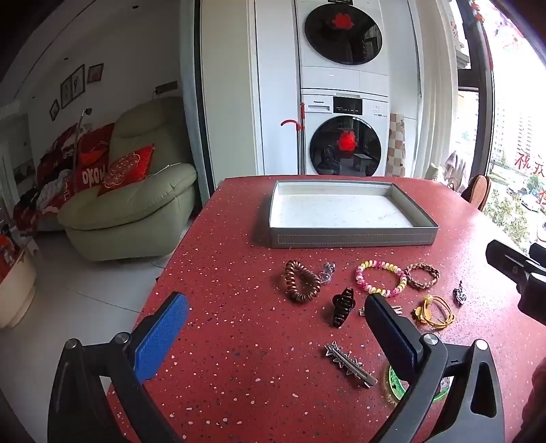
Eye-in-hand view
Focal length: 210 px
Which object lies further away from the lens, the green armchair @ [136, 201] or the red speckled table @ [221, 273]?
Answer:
the green armchair
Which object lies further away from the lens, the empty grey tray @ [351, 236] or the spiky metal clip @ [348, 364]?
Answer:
the empty grey tray
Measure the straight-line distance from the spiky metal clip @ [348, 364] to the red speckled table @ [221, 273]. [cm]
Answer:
20.0 cm
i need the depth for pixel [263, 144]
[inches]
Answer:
51.9 in
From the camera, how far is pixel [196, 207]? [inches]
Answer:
49.9 in
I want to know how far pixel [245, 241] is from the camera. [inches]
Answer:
13.6 in
